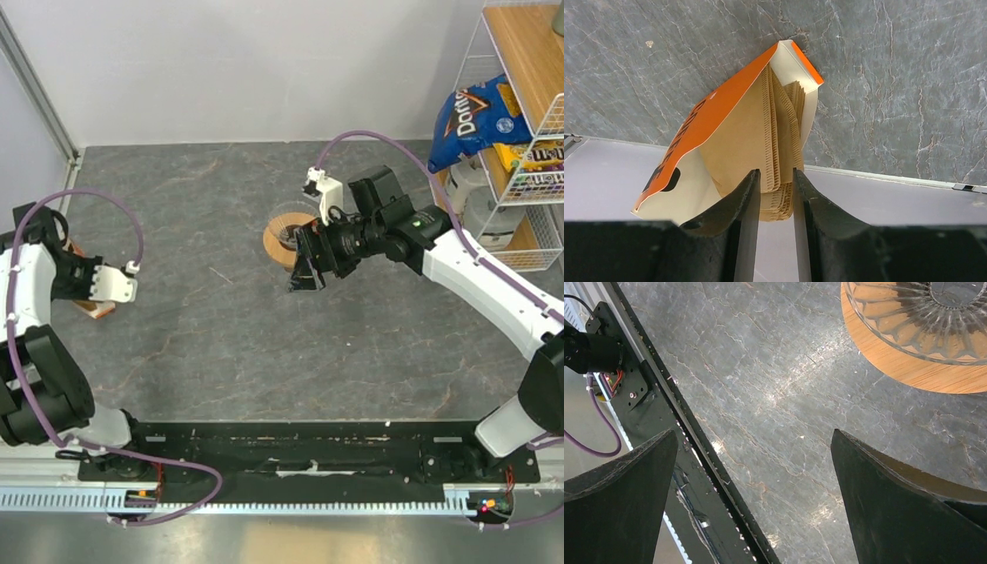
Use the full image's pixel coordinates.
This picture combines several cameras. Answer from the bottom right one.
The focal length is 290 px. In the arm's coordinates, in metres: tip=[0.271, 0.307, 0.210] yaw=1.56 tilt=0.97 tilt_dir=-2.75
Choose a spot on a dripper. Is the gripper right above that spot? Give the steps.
Dripper: at (944, 309)
Going straight down, the gripper lands at: (841, 414)
Offset right in the image ≈ 0.087 m
Offset up in the image ≈ 0.066 m
Image right, in the arm's axes = (cos(yaw), sin(yaw)) = (cos(1.56), sin(1.56)) = (0.011, 1.000)
Image up, in the arm's axes = (-sin(yaw), cos(yaw)) = (-1.000, 0.011)
Move = offset right · image right + offset up · image up = 0.087 · (0.011, 1.000) + 0.066 · (-1.000, 0.011) = (-0.065, 0.088) m
Goal = tip + move = (0.271, 0.307) + (-0.065, 0.088) = (0.206, 0.395) m
Length of the move = √((-0.065)² + 0.088²) = 0.109 m
Lined up (within 0.02 m)? 0.109 ≥ 0.02, so no
